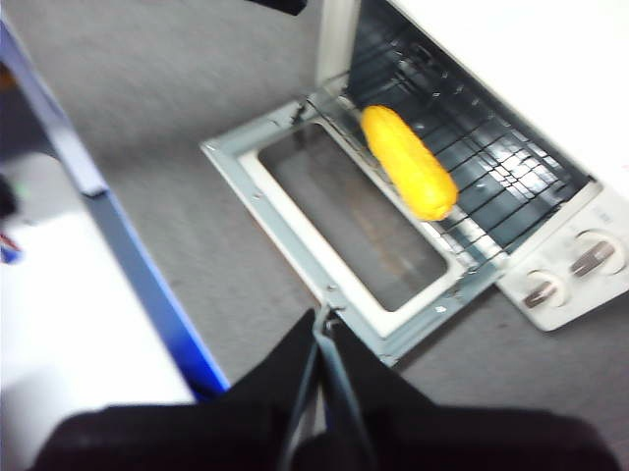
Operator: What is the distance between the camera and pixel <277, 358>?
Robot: 3.8 in
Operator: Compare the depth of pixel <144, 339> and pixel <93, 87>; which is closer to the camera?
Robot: pixel <144, 339>
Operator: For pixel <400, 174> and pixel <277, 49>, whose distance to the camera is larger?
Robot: pixel <277, 49>
